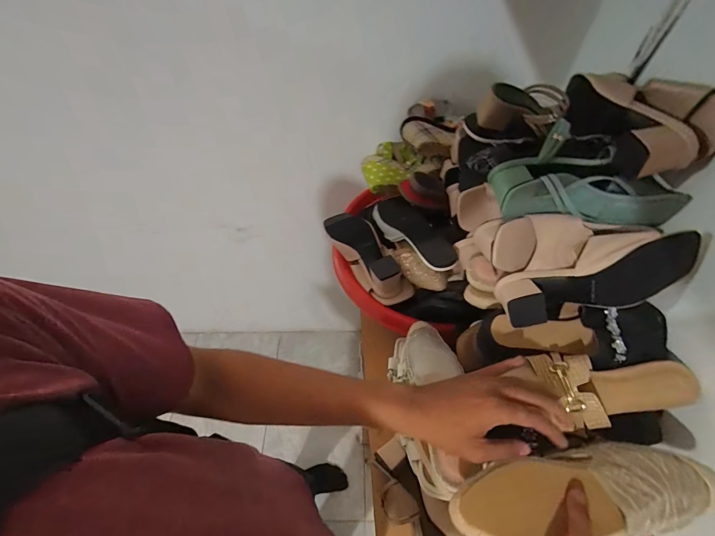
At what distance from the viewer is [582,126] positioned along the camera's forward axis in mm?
518

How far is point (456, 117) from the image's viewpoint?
0.683 metres

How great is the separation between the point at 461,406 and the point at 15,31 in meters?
0.512

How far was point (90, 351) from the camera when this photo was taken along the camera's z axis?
0.249 meters

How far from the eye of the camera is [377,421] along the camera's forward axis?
36.1 cm

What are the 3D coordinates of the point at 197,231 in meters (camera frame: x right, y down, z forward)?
(-0.489, -0.110, 1.008)

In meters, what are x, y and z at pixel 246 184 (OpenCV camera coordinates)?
(-0.291, -0.218, 0.865)

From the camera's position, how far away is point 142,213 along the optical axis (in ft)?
3.047

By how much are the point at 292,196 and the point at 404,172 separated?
336 mm

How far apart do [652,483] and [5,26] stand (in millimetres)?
723

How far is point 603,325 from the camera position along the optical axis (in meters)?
0.452

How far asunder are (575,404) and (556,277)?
16.1 centimetres

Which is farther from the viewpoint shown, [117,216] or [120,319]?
[117,216]

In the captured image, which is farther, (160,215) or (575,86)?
(160,215)

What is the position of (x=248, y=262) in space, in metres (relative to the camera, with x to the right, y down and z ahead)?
(-0.373, -0.021, 1.126)

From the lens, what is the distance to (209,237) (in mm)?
1028

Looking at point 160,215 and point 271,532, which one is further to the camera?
point 160,215

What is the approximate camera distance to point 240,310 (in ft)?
4.196

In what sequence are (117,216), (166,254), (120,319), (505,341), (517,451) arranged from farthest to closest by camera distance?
(166,254) → (117,216) → (505,341) → (517,451) → (120,319)

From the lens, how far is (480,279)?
0.519 metres

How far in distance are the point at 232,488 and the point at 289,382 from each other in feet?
0.361

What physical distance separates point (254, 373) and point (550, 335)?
0.421 m

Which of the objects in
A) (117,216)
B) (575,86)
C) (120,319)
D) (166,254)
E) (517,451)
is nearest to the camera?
(120,319)
